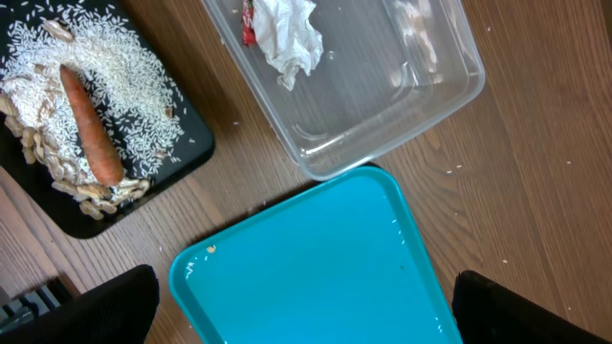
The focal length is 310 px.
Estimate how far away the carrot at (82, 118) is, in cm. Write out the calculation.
Real span ≈ 12.3 cm
Endpoints: (60, 73), (115, 184)
Span in the image = √((115 − 60)² + (184 − 73)²) = 124 px
Distance from the camera = focal length × real span / span in the image = 310 × 12.3 / 124 = 30.8 cm
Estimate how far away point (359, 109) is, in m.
0.368
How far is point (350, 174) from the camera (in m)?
0.378
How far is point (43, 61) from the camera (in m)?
0.309
